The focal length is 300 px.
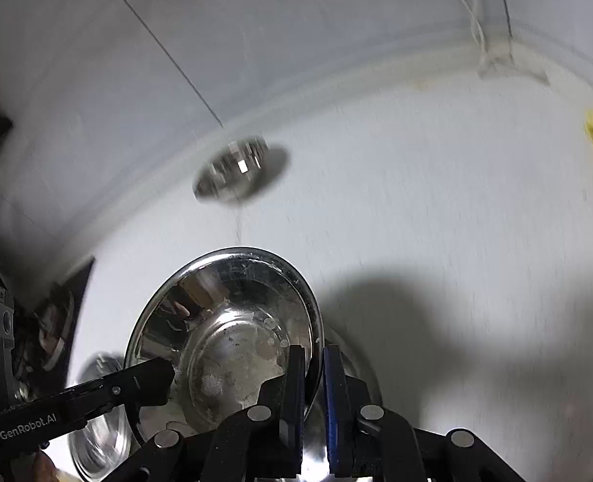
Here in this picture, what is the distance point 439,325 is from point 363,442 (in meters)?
0.176

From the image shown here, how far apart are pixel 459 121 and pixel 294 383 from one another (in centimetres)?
38.6

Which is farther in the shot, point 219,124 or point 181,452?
point 219,124

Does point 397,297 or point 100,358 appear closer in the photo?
point 397,297

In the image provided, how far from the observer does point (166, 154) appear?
1.785 ft

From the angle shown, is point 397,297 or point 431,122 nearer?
point 397,297

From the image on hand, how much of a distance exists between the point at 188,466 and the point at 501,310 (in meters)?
0.235

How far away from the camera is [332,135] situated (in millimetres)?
423

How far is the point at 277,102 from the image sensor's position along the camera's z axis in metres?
0.488

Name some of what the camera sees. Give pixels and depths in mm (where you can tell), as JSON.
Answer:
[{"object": "small steel bowl", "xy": [240, 171], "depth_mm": 450}, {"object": "wide steel plate", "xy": [100, 418]}]

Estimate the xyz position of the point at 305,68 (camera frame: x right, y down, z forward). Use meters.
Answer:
(0.012, -0.299, 0.451)

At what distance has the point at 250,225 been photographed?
15.19 inches

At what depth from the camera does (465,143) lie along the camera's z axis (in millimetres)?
305

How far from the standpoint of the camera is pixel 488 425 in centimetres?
14.8

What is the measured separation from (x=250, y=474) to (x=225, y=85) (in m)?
0.534

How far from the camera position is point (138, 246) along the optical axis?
51.9 centimetres

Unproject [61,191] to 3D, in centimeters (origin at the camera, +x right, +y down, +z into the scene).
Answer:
(-56.2, -14.1, 54.4)

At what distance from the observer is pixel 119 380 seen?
0.458 ft
